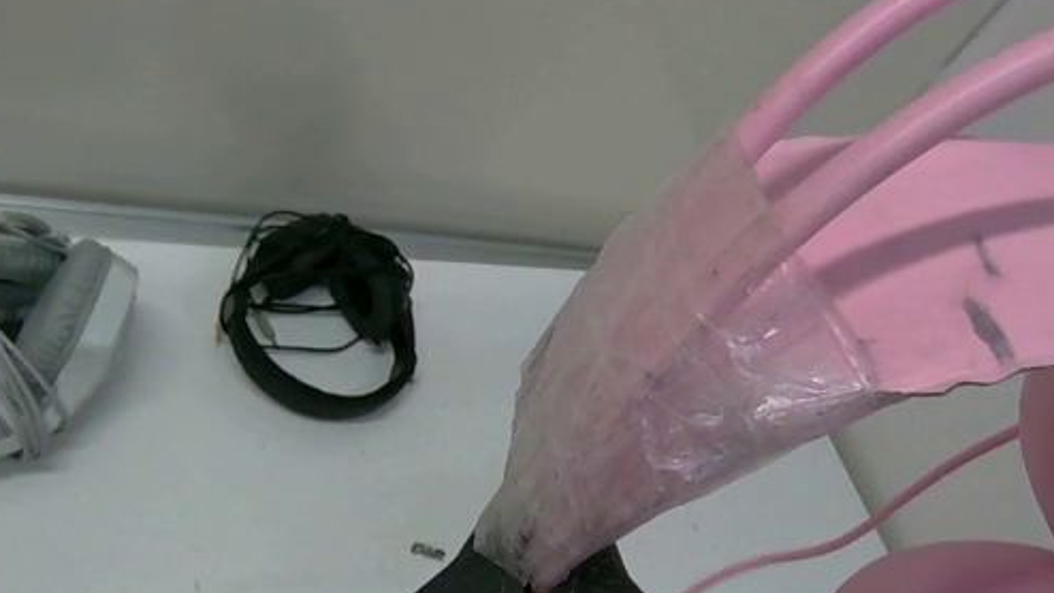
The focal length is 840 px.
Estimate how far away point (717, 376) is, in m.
0.093
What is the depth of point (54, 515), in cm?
55.8
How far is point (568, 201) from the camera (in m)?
0.908
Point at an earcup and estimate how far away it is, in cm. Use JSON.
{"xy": [54, 329], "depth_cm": 53.3}
